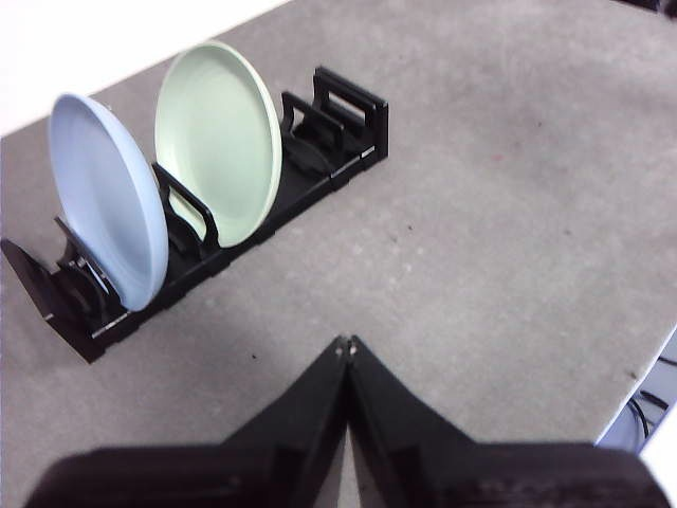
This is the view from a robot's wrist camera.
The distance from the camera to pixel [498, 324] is 17.6 inches.
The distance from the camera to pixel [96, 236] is 19.5 inches.
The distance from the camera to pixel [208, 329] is 18.2 inches.
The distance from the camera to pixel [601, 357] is 16.7 inches.
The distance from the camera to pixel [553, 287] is 18.4 inches.
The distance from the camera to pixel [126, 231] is 18.3 inches.
